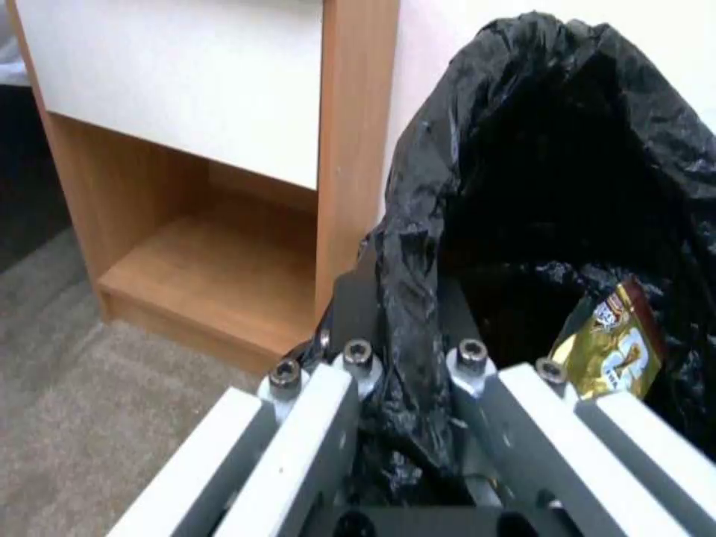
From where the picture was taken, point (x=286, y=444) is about 0.072m away.
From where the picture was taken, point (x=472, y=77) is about 0.124m away.
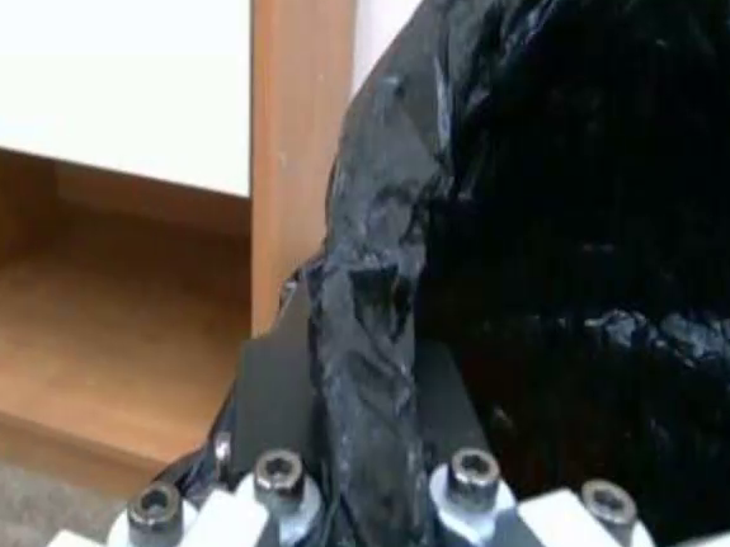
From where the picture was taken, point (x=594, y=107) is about 0.179m away.
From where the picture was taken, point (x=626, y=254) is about 0.203m away.
